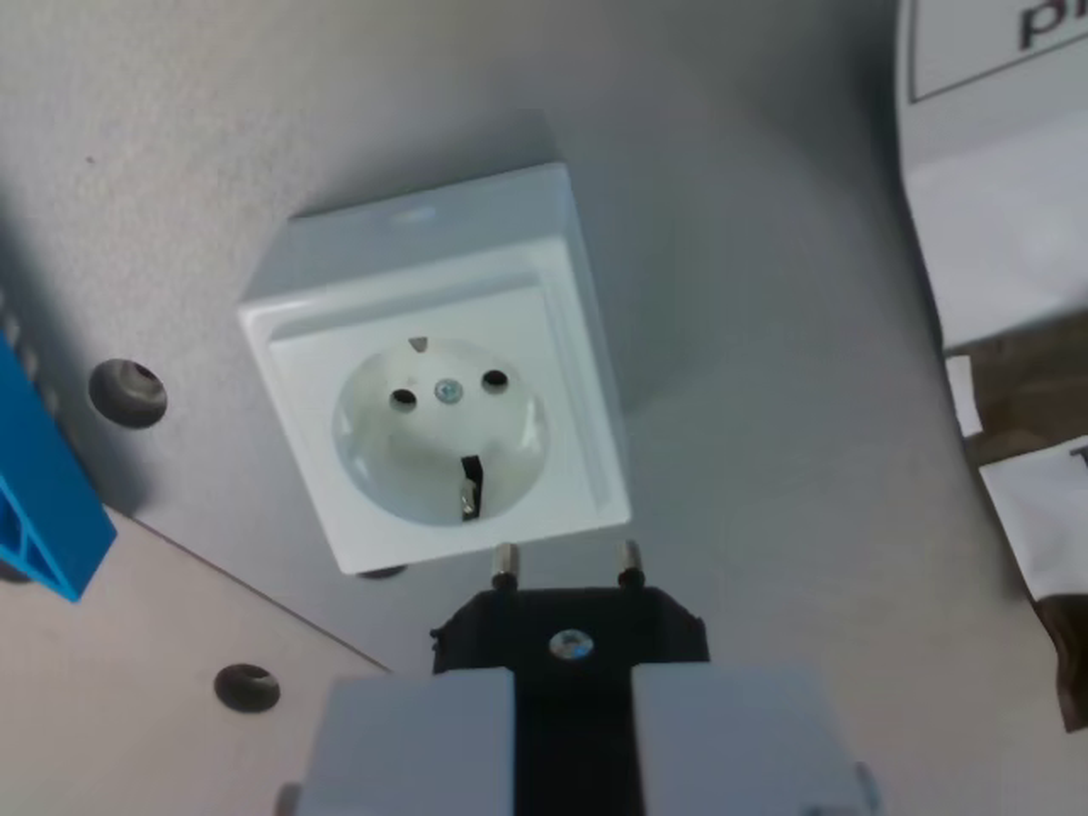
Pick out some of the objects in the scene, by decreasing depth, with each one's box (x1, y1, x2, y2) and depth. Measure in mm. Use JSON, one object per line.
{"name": "brown package with white label", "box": [959, 314, 1088, 731], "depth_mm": 234}
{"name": "blue plastic part", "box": [0, 340, 116, 602], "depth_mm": 226}
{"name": "white power socket", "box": [238, 165, 631, 573], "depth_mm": 203}

